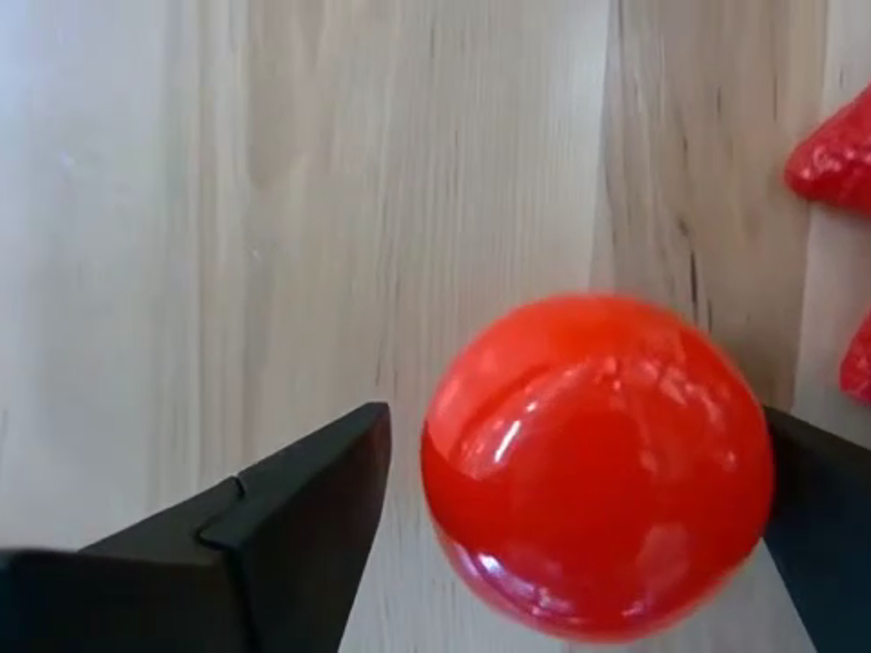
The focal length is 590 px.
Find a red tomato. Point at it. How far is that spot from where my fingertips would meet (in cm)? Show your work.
Where the fingertips would meet: pixel (578, 435), depth ≈ 11.0 cm
Red tomato: pixel (596, 465), depth ≈ 8.0 cm
Forward = object depth − fingertip depth = 8.0 − 11.0 = -3.0 cm
Right of the fingertips ≈ 0.0 cm
Down from the fingertips ≈ -0.1 cm
Total distance = √(forward² + right² + down²) = √((-3.0)² + 0.0² + (-0.1)²) = 3.0 cm
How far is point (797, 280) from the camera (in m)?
0.120
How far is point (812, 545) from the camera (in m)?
0.085
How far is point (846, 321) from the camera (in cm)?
12.1
